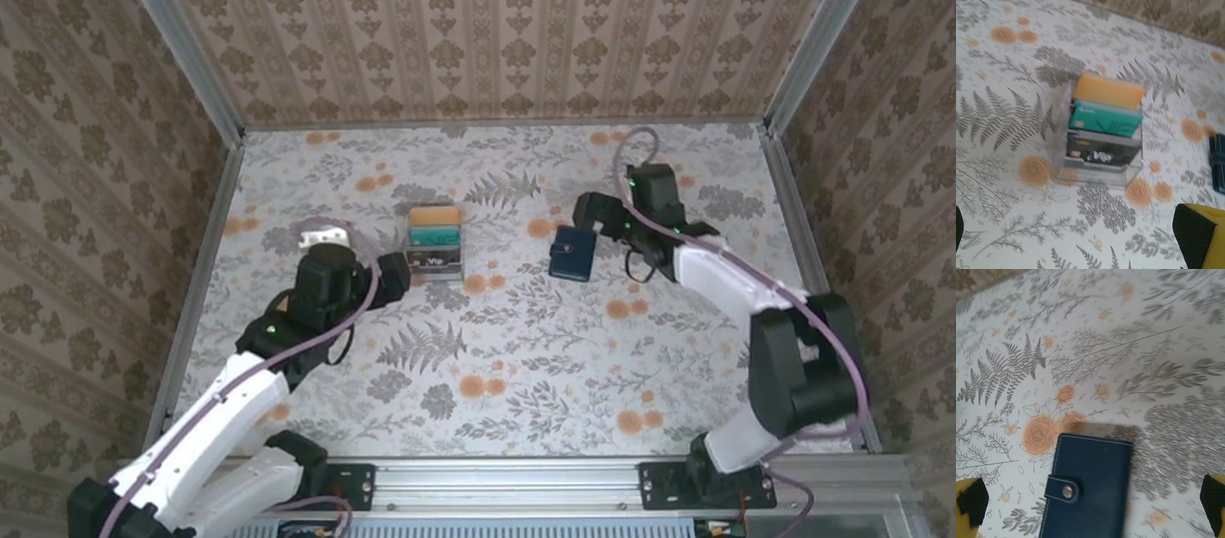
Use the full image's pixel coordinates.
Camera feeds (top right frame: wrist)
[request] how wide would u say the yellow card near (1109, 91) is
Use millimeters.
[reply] About 31 mm across.
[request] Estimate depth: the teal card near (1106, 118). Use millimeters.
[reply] It's about 271 mm away.
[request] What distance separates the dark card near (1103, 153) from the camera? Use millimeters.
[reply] About 270 mm from the camera.
